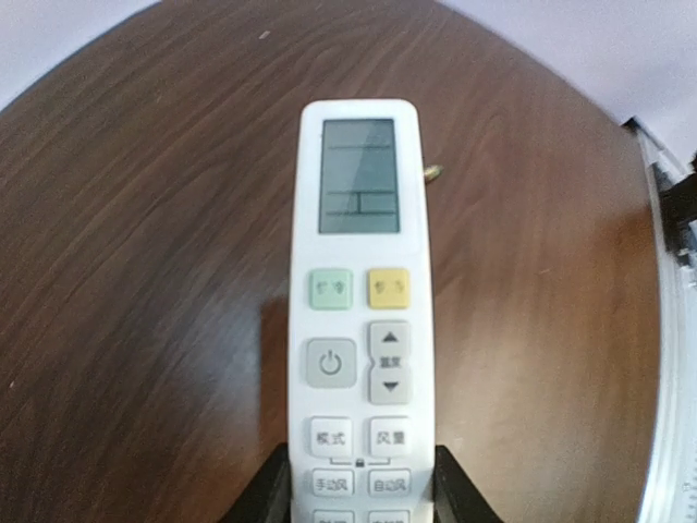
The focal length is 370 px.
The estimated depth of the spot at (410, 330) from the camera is 86 mm.
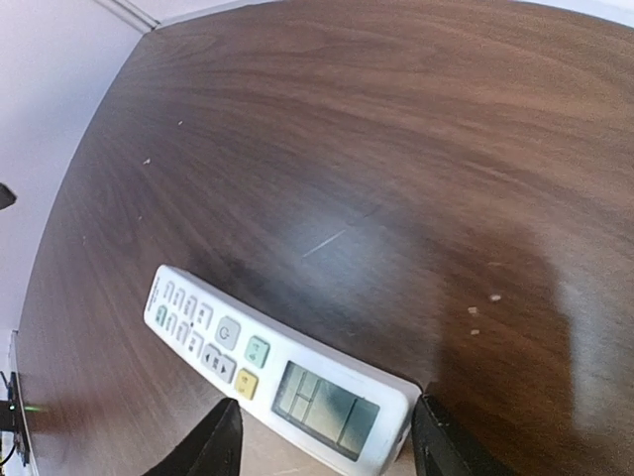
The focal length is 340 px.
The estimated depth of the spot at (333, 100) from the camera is 165 mm.
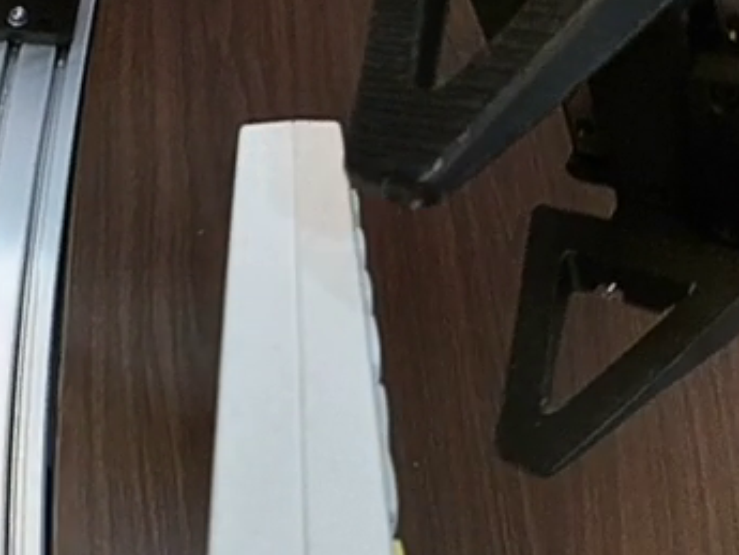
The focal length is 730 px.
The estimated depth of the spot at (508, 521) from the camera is 386 mm.
